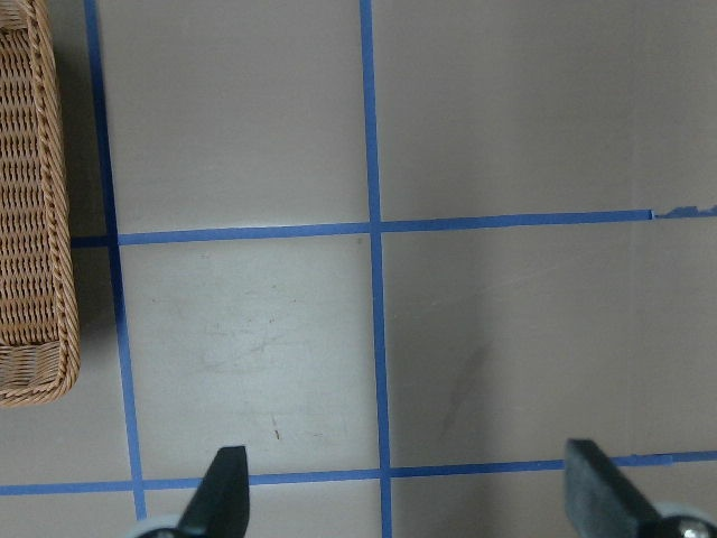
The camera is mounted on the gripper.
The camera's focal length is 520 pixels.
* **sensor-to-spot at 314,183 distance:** 46.7 cm
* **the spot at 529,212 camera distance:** 47.1 cm
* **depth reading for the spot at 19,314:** 46.4 cm
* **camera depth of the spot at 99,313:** 47.9 cm
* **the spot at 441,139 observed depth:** 46.3 cm
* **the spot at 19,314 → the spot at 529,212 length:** 46.9 cm
